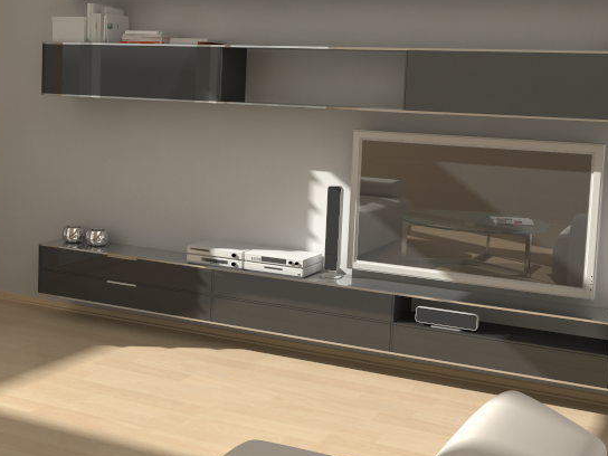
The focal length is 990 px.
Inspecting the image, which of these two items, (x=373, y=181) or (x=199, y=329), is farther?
(x=199, y=329)

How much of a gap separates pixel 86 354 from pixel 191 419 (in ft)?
3.62

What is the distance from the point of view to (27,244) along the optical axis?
20.5 ft

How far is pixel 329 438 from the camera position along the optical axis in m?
4.24

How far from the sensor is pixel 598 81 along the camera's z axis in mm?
4500

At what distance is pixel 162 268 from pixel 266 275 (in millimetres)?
642

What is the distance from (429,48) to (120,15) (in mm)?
1937

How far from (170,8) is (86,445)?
2719 mm

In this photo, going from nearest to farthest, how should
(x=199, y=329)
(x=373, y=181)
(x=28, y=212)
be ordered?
1. (x=373, y=181)
2. (x=199, y=329)
3. (x=28, y=212)

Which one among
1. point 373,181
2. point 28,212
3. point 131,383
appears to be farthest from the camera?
point 28,212

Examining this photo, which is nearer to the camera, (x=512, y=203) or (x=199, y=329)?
(x=512, y=203)

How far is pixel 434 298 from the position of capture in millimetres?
4918

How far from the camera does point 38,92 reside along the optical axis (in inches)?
239

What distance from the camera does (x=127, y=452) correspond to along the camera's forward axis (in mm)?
3931

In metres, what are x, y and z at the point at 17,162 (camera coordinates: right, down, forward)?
(-1.83, -0.42, 6.20)

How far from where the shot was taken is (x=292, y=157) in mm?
5447

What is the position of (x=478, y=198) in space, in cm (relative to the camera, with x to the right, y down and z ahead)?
(85, -15, 498)

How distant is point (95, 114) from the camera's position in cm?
592

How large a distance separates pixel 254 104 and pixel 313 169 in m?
0.51

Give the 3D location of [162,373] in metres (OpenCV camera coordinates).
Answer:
(-0.71, 0.73, 4.97)

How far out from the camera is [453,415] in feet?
15.2

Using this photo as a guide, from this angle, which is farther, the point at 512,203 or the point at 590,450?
the point at 512,203

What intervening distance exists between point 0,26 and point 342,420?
343 cm
